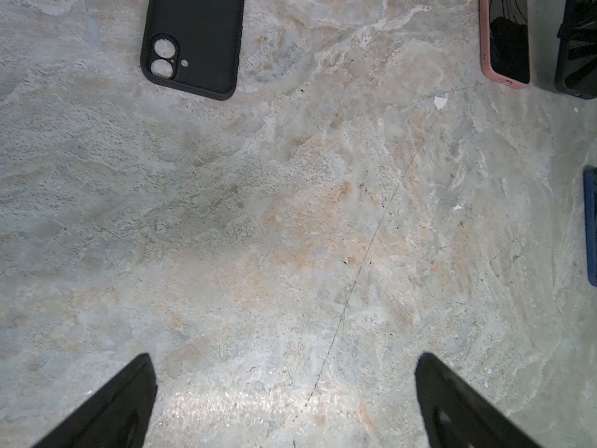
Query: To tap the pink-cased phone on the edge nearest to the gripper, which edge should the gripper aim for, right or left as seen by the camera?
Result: left
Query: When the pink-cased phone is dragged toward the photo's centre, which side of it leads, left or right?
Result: left
